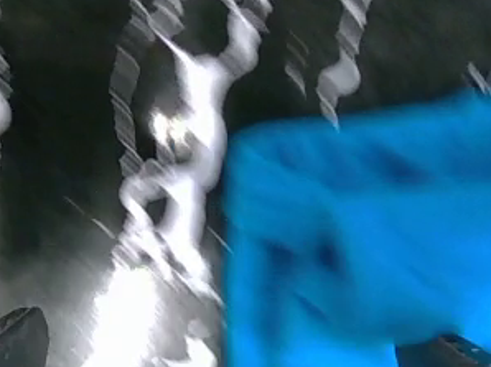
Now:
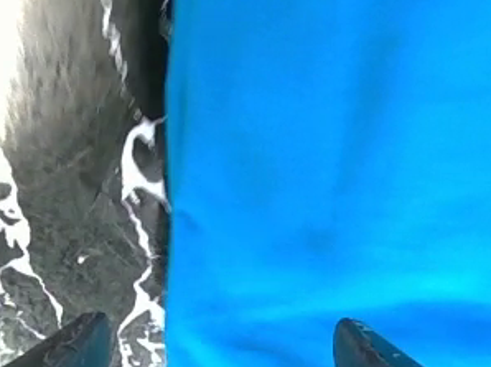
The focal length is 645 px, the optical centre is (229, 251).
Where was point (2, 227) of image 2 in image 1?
out of view
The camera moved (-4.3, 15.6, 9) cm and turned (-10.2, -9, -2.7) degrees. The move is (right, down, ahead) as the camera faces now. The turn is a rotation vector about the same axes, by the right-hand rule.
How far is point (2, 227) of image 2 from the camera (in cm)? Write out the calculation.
In image 1: out of view, so can't triangulate
Depth ≈ 18.6 cm
